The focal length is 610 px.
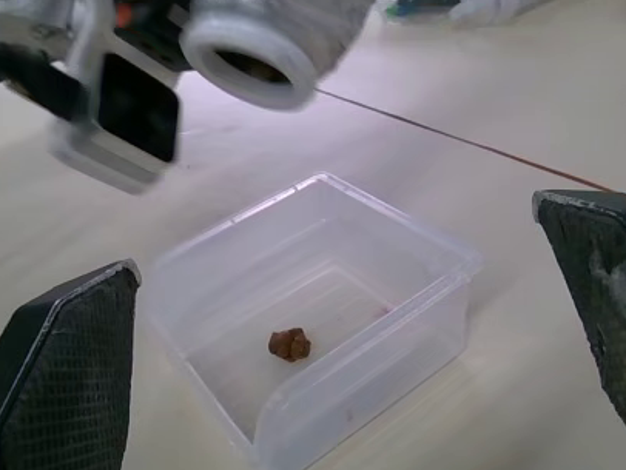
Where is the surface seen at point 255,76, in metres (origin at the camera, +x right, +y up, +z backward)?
(-0.019, 0.051, -0.195)

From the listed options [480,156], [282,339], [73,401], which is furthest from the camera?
[480,156]

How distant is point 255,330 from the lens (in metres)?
0.278

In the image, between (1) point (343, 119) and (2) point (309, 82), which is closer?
(2) point (309, 82)

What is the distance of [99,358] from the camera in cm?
8.2

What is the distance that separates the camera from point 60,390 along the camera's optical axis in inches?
2.75

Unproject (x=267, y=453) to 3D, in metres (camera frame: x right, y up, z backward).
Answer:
(-0.015, -0.070, -0.197)

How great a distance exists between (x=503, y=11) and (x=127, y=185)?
1.325 ft

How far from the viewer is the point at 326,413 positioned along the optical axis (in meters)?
0.206

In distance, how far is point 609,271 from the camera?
7.9 centimetres

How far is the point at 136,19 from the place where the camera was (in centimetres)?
22.6

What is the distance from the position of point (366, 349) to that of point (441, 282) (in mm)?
38

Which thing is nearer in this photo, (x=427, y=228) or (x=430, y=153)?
(x=427, y=228)

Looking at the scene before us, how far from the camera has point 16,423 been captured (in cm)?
6.1

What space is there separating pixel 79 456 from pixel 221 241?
0.208 metres

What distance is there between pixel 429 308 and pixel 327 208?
0.326ft

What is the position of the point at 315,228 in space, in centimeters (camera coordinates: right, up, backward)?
(0.1, 0.3, -30.4)

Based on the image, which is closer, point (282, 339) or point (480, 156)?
point (282, 339)

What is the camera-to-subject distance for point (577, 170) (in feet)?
1.085

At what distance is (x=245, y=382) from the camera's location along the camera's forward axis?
251mm

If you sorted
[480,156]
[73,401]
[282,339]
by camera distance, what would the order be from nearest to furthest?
[73,401] < [282,339] < [480,156]

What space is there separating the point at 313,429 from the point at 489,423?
0.209 ft

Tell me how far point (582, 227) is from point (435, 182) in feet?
0.890
